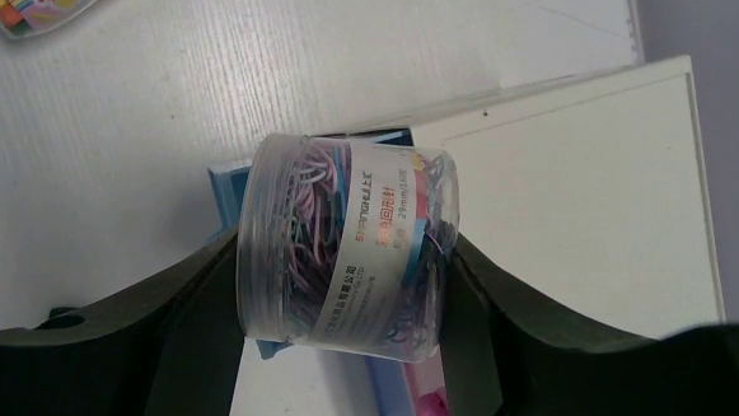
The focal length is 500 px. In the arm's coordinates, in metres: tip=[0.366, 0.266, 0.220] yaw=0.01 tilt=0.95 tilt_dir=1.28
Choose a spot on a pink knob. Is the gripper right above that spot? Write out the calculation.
Pink knob: at (431, 406)
Going straight down, the gripper lands at: (344, 233)
Error right in the picture ≈ 0.082 m
Error up in the picture ≈ -0.105 m
Picture right, in the arm's axes = (cos(yaw), sin(yaw)) = (cos(0.01), sin(0.01)) = (1.000, 0.010)
Picture up, in the arm's axes = (-sin(yaw), cos(yaw)) = (-0.010, 1.000)
Move = error right · picture right + error up · picture up = 0.082 · (1.000, 0.010) + (-0.105) · (-0.010, 1.000) = (0.083, -0.104) m
Target = tip + move = (0.366, 0.266) + (0.083, -0.104) = (0.449, 0.162) m
Distance to move = √(0.083² + (-0.104)²) = 0.133 m
Lined up (within 0.02 m)? 0.133 ≥ 0.02, so no
